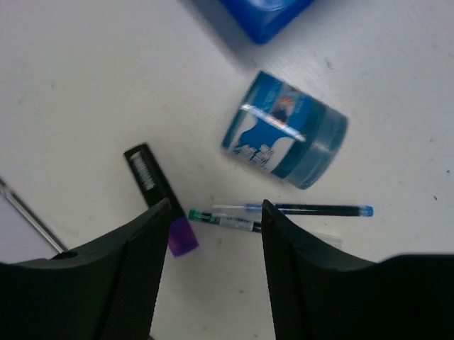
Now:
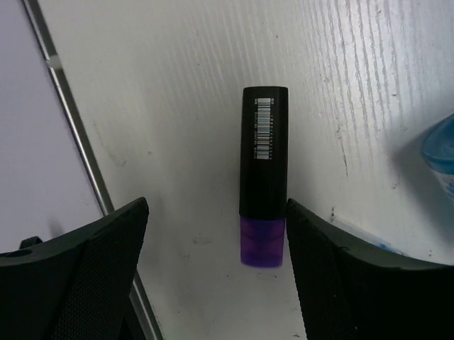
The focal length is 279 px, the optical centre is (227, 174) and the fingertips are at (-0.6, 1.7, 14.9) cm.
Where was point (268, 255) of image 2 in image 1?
[189, 242]
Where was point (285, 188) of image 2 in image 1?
[174, 197]
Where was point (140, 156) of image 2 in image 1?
[85, 224]
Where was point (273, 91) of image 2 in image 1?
[138, 147]
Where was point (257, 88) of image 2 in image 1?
[129, 150]
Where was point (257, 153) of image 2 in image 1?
[146, 186]
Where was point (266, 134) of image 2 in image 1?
[145, 172]
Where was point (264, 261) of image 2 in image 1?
[187, 247]
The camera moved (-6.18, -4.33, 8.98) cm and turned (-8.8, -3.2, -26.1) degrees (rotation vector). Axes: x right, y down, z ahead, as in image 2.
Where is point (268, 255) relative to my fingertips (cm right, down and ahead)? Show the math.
Match in image 1: (189, 242)
Lens distortion: small
With the camera's turn undone = (189, 242) rotated by (8.8, 3.2, 26.1) degrees = (189, 180)
Disparity in x = 189 - 268 = -79 px
Pixels from centre = 189 - 227 = -38 px
Depth = (focal length * move right - pixels from centre * move ahead) / disparity = (279 * (-6.18) - (-38) * 8.98) / (-79) = (-1724.22 - (-341.24)) / (-79) = -1382.98 / (-79) = 17.5 cm
Right of the camera = (x - centre x) * depth / focal length = (268 - 227) * 17.5 / 279 = 2.6 cm
Down from the camera = (y - centre y) * depth / focal length = (255 - 174) * 17.5 / 279 = 5.1 cm
From the fingertips = (right, down, depth) - fingertips = (2.6, 5.1, 17.5) - (-0.6, 1.7, 14.9) = (3.2, 3.4, 2.6) cm
Between the fingers? no
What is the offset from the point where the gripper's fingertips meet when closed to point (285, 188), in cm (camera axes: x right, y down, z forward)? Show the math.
Match in image 1: (174, 197)
Lens distortion: small
With the camera's turn undone = (174, 197) rotated by (8.8, 3.2, 26.1) degrees = (194, 133)
Disparity in x = 194 - 285 = -91 px
Pixels from centre = 194 - 227 = -33 px
Depth = (focal length * move right - pixels from centre * move ahead) / disparity = (279 * (-6.18) - (-33) * 8.98) / (-91) = (-1724.22 - (-296.34)) / (-91) = -1427.88 / (-91) = 15.7 cm
Right of the camera = (x - centre x) * depth / focal length = (285 - 227) * 15.7 / 279 = 3.3 cm
Down from the camera = (y - centre y) * depth / focal length = (188 - 174) * 15.7 / 279 = 0.8 cm
From the fingertips = (right, down, depth) - fingertips = (3.3, 0.8, 15.7) - (-0.6, 1.7, 14.9) = (3.9, -0.9, 0.8) cm
Between the fingers? maybe
